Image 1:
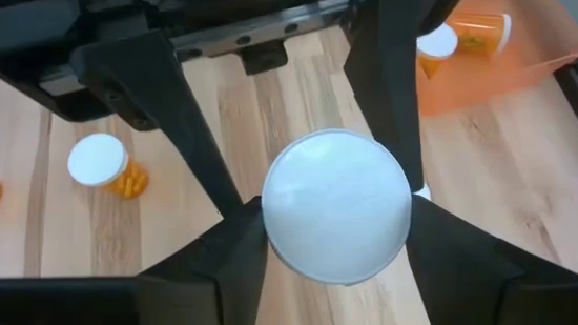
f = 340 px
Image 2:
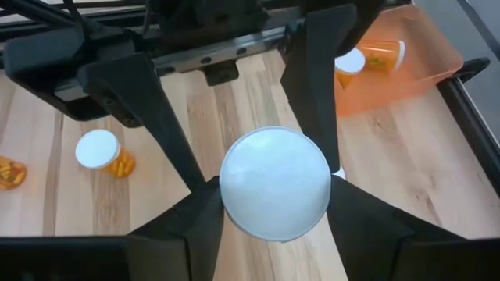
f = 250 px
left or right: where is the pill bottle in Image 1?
Left
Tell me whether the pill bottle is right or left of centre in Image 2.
Left
